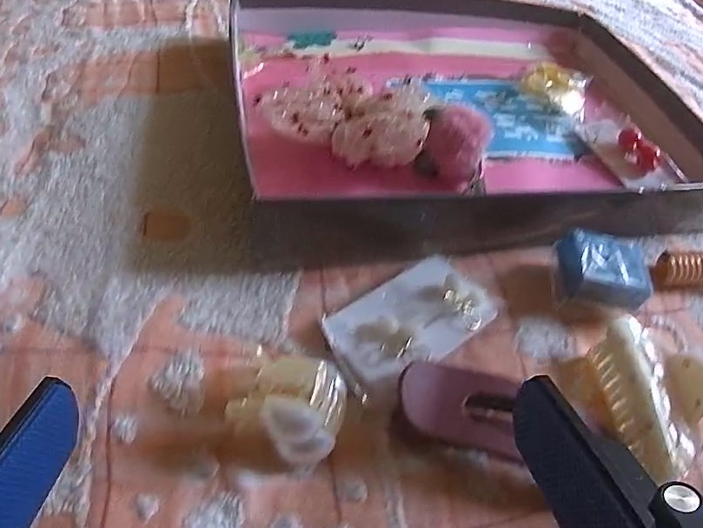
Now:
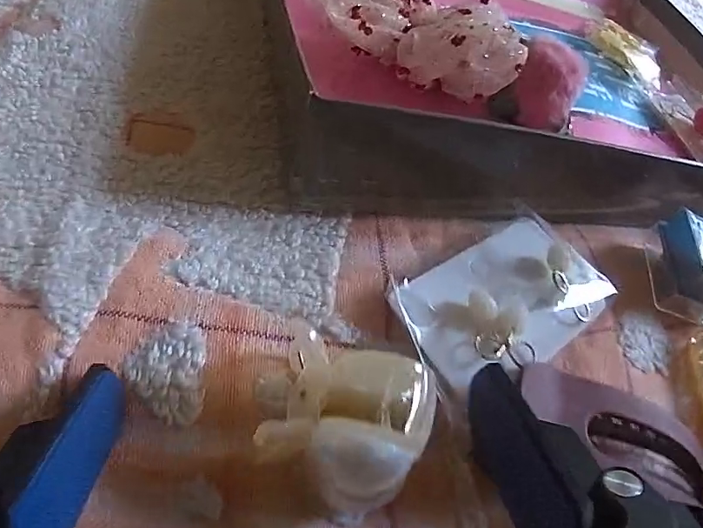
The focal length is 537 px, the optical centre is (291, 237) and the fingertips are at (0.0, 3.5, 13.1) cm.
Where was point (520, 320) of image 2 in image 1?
[415, 331]
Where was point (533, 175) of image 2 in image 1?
[432, 225]
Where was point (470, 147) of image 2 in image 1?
[385, 212]
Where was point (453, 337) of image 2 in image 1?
[366, 347]
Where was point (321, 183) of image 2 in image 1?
[277, 251]
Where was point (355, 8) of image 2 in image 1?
[296, 114]
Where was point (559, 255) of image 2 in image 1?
[454, 282]
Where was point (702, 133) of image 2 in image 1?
[625, 152]
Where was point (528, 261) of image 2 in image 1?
[430, 288]
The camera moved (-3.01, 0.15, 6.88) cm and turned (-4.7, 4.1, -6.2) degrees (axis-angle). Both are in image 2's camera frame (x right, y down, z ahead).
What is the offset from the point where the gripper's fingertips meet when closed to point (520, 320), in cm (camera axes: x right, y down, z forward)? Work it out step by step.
In image 1: (415, 331)
Lens distortion: too large to triangulate
Depth by eye ~ 13.2 cm
Right of the camera ~ 6.1 cm
Down from the camera ~ 2.2 cm
From the fingertips = (right, down, depth) - fingertips = (6.1, 2.2, 13.2) - (0.0, 3.5, 13.1) = (6.1, -1.3, 0.1) cm
Between the fingers? no
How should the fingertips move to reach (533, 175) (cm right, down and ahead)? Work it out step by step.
In image 1: (432, 225)
Lens distortion: too large to triangulate
Depth by eye ~ 15.2 cm
Right of the camera ~ 7.4 cm
Down from the camera ~ -1.9 cm
From the fingertips = (right, down, depth) - fingertips = (7.4, -1.9, 15.2) - (0.0, 3.5, 13.1) = (7.4, -5.4, 2.1) cm
Between the fingers? no
